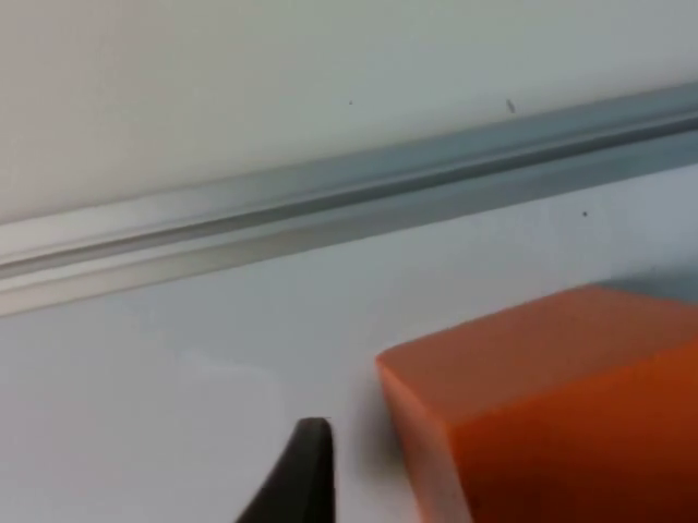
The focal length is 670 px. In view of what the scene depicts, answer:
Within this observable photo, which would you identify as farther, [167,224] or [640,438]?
[167,224]

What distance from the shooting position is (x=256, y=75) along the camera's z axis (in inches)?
5.75

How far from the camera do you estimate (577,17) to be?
0.514 feet

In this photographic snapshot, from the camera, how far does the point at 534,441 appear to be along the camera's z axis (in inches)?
3.89

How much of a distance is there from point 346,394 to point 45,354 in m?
0.063

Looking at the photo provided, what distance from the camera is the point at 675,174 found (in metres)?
0.158

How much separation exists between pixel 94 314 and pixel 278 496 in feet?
0.239

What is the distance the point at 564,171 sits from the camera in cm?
15.3

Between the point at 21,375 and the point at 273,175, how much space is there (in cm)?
6.6

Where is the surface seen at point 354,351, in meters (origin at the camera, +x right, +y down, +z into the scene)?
(0.000, 0.017, 0.149)

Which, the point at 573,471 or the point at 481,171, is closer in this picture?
the point at 573,471

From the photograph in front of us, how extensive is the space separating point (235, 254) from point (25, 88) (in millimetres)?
54

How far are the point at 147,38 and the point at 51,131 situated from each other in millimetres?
28

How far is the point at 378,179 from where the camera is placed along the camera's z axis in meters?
0.145

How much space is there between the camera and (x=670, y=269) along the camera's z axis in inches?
6.28

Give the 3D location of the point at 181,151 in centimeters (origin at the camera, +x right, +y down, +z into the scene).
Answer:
(-3.7, -2.6, 14.4)

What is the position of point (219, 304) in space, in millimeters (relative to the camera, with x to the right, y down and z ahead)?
(-28, 7, 143)

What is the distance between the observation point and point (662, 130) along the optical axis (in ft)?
0.512

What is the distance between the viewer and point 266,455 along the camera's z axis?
14.8cm

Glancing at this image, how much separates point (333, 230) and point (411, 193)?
1.9 cm

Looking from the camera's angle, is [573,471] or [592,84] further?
[592,84]
